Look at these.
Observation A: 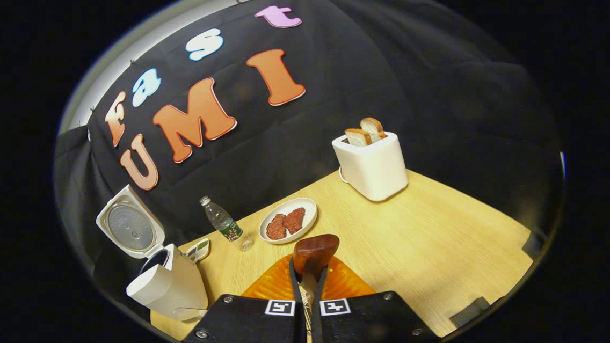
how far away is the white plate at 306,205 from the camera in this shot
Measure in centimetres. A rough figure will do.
54 centimeters
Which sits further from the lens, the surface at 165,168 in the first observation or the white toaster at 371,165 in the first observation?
The surface at 165,168 in the first observation
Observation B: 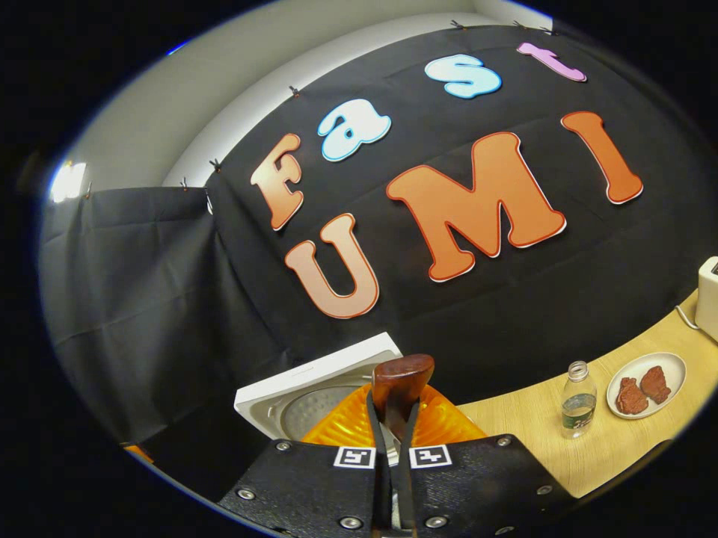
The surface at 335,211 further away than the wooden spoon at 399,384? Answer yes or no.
Yes
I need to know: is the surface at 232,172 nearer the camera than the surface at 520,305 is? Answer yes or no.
No
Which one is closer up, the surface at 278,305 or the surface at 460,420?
The surface at 460,420
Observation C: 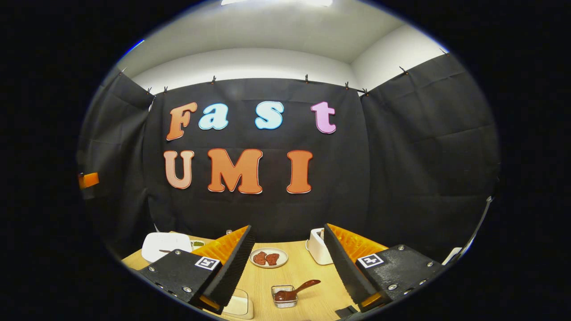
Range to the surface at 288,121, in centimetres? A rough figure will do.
90 centimeters
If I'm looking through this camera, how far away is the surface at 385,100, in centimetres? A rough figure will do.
79 centimeters
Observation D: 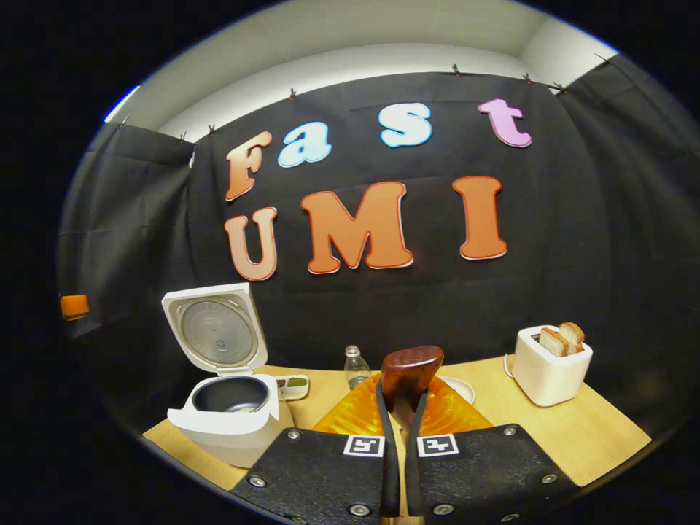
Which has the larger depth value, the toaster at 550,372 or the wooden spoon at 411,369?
The toaster
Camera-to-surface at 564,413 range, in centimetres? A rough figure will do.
22 centimeters
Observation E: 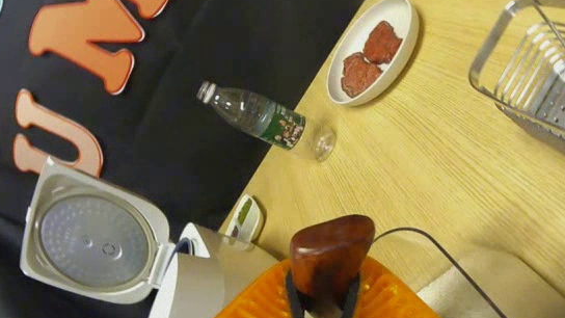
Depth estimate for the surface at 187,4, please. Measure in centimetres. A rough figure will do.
62 centimeters
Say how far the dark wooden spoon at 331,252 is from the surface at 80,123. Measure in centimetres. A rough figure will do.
85 centimeters
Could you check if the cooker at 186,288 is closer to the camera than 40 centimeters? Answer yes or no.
Yes
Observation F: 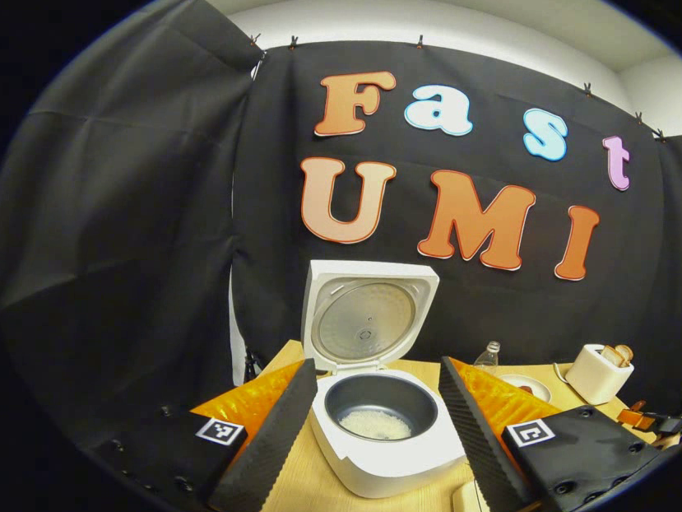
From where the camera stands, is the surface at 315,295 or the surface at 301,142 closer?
The surface at 315,295
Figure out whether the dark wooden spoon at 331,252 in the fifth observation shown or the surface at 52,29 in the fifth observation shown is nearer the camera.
The dark wooden spoon at 331,252 in the fifth observation shown
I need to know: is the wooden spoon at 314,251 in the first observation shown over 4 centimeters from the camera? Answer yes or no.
Yes
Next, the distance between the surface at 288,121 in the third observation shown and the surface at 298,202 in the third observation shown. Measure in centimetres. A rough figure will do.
60 centimeters
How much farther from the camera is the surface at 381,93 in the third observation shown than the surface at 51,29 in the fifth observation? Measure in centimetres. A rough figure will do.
22 centimeters
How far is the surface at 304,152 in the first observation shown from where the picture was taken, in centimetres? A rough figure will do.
72 centimeters
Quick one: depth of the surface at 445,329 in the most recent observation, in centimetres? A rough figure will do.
81 centimeters
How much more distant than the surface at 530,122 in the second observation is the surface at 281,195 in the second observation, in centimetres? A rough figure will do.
39 centimeters
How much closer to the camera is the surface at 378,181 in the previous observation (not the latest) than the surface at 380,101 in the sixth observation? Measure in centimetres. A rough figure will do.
37 centimeters
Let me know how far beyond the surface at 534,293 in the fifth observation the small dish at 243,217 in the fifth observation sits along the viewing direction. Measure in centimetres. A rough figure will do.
59 centimeters
